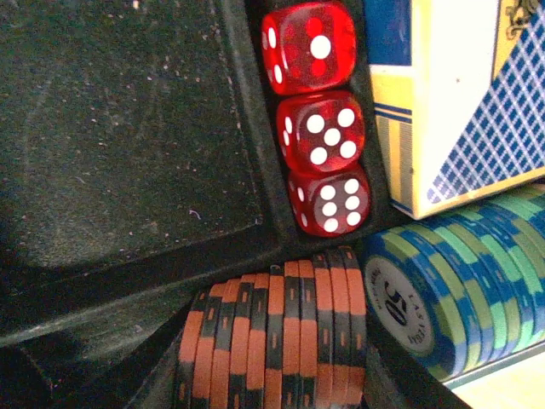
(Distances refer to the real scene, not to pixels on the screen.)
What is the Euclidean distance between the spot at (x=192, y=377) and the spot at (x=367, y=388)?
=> approximately 37 millimeters
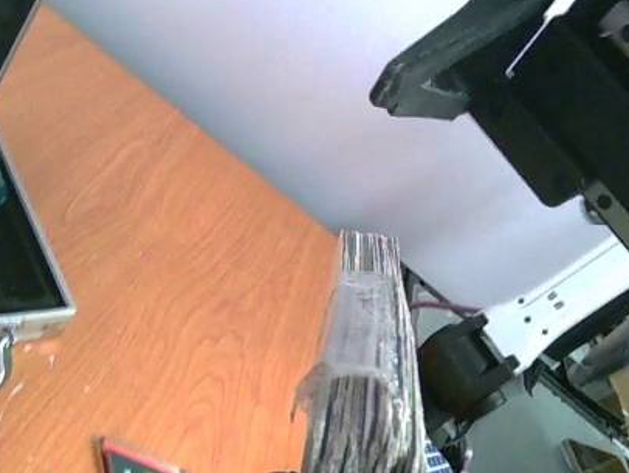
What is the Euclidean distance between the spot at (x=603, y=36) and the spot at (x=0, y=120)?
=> approximately 523 millimeters
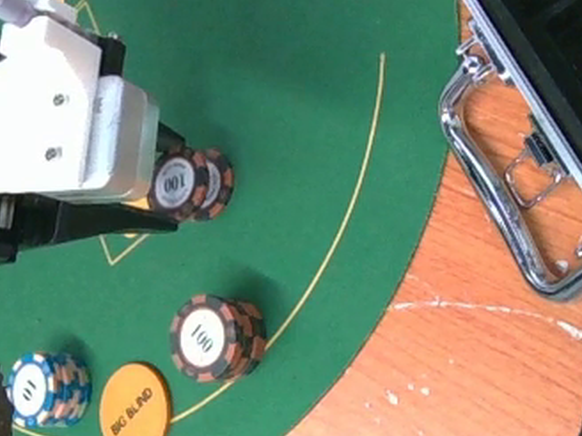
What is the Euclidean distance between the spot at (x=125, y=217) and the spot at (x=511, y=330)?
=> approximately 175 millimeters
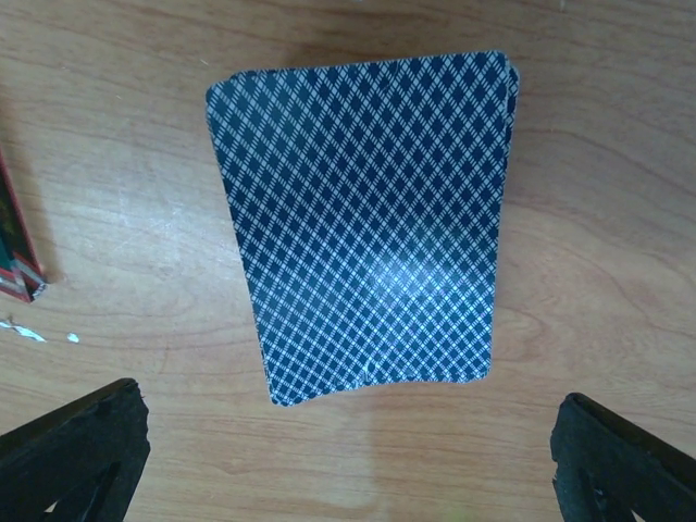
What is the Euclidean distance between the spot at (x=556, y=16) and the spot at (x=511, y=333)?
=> approximately 94 millimeters
